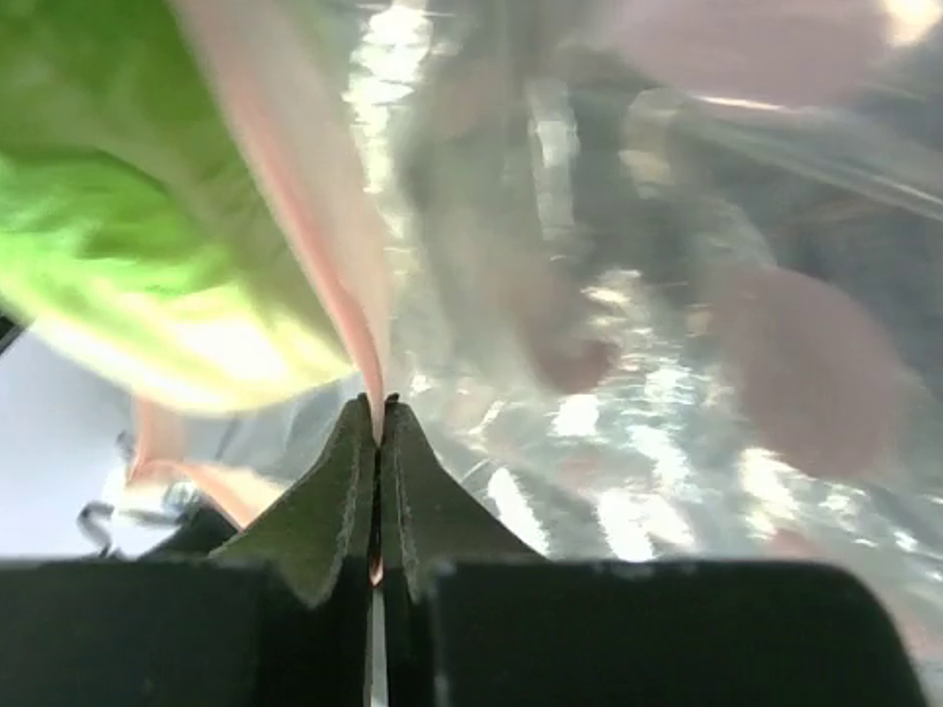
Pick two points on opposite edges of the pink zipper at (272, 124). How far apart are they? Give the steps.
Real span ≈ 2.4 cm
Edges: (238, 141), (335, 95)
Apparent span = √((335 - 238)² + (141 - 95)²) = 107 px
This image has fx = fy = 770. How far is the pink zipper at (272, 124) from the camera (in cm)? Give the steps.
Distance = focal length × real span / apparent span = 770 × 2.4 / 107 = 17.3 cm
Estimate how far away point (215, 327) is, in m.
0.171
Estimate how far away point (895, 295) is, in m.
0.108
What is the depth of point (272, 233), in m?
0.171
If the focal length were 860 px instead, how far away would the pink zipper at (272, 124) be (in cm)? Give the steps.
Distance = focal length × real span / apparent span = 860 × 2.4 / 107 = 19.3 cm
